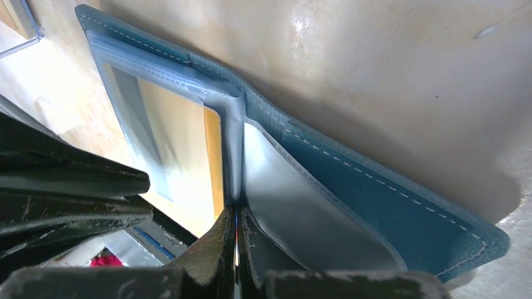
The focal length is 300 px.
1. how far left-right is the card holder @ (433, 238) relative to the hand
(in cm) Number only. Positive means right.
+5.3
